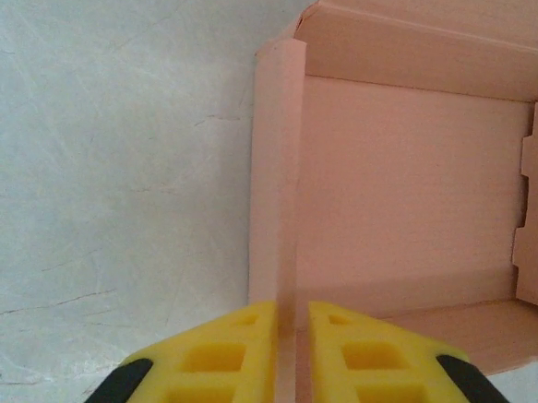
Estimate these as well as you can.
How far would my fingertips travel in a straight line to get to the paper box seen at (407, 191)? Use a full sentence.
The separation between the fingertips and the paper box seen at (407, 191) measures 3.2 in.
